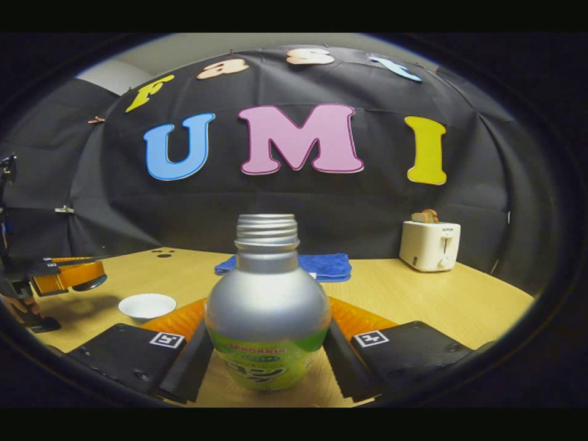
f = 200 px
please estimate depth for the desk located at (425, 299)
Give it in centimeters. 28.8
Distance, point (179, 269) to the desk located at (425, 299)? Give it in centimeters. 63.6
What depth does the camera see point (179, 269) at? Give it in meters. 0.493
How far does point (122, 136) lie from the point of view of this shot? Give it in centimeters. 54.3
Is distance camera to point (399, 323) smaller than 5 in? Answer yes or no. no
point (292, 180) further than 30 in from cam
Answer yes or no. no
